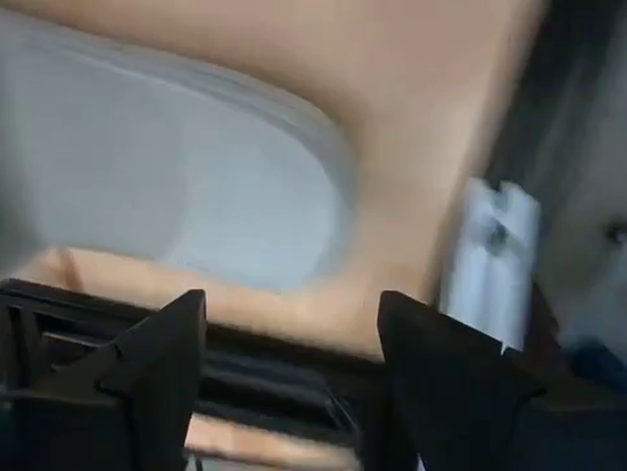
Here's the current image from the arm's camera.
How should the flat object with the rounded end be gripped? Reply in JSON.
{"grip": "pinch opposite edges", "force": "gentle", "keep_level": true}

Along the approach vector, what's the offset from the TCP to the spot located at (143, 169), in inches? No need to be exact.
The forward offset of the spot located at (143, 169) from the gripper's fingertips along the approach axis is 3 in.

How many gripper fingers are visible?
Two fingers

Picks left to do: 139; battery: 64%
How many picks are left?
139 picks

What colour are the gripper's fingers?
The gripper's fingers are black.

